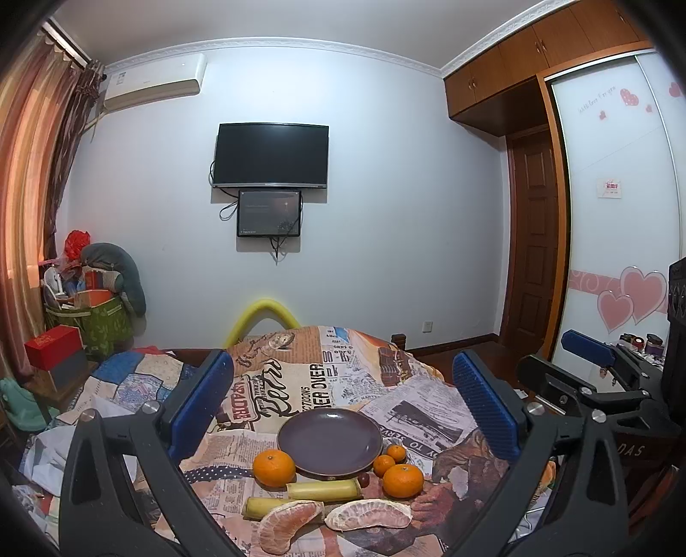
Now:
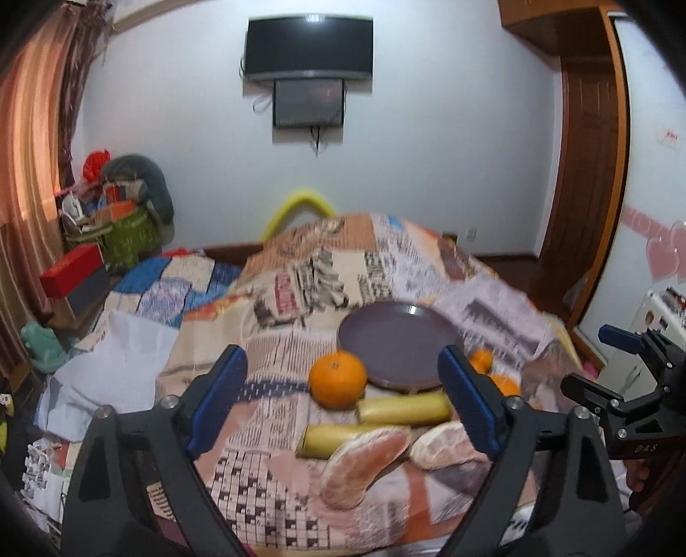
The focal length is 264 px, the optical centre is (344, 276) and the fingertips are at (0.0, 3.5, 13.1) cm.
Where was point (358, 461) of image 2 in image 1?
[281, 520]
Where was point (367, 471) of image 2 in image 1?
[288, 527]
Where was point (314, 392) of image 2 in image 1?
[256, 476]
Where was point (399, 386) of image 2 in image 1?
[321, 474]
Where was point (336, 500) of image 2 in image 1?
[268, 546]
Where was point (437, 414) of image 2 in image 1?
[350, 494]
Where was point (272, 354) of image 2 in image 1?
[227, 449]
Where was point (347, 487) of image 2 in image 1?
[275, 538]
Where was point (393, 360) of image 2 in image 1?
[319, 455]
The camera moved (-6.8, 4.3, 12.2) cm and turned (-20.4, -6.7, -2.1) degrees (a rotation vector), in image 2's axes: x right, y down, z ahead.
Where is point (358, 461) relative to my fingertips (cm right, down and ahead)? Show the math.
In image 1: (281, 520)
Lens distortion: too large to triangulate
Depth ≈ 18.6 cm
Right of the camera ≈ 1.3 cm
Down from the camera ≈ 16.0 cm
Offset = (right, down, depth) - fingertips = (1.3, 16.0, 18.6) - (0.0, 3.5, 13.1) = (1.3, 12.5, 5.5) cm
Between the fingers? no
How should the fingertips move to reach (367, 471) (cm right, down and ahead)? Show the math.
In image 1: (288, 527)
Lens distortion: too large to triangulate
Depth ≈ 18.4 cm
Right of the camera ≈ 2.1 cm
Down from the camera ≈ 17.1 cm
Offset = (right, down, depth) - fingertips = (2.1, 17.1, 18.4) - (0.0, 3.5, 13.1) = (2.1, 13.6, 5.3) cm
Between the fingers? no
